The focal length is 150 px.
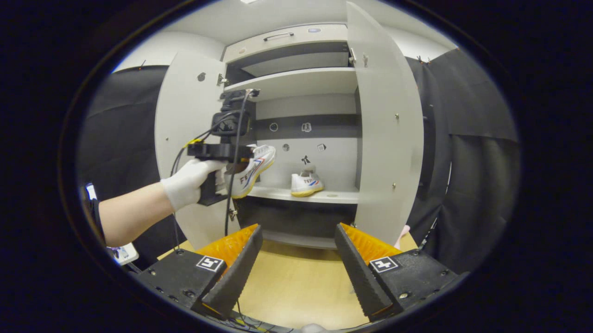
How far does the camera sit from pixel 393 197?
17.2 cm

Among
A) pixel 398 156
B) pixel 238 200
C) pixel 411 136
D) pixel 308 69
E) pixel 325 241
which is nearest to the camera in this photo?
pixel 411 136

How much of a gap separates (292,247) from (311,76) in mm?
765

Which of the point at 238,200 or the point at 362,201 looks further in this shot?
the point at 238,200

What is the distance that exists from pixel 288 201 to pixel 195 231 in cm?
50.1

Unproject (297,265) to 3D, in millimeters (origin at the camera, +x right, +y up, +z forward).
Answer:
(-3, -426, 470)

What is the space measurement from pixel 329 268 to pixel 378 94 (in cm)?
62.5

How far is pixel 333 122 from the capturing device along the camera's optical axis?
1.992 feet

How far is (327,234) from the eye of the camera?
0.515 metres

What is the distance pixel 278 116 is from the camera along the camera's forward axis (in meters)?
0.666

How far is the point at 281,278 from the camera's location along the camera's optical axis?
15.72 inches

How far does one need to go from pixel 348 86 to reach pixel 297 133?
1.089ft

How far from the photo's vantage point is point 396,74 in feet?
0.358

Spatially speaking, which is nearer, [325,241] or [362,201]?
[362,201]

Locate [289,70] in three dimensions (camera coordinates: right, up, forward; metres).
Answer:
(-0.043, 0.566, 0.579)

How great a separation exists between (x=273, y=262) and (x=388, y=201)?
532 mm

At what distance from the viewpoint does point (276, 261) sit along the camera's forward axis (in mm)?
492

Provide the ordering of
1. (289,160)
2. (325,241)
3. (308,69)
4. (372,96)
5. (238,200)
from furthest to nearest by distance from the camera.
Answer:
(289,160) > (238,200) > (325,241) > (308,69) > (372,96)

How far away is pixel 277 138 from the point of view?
2.288 ft

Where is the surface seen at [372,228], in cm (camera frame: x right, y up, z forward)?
(14.7, -13.1, 24.5)

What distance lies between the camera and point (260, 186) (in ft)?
2.059

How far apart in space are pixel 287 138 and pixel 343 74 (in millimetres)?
418

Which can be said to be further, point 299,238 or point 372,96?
point 299,238
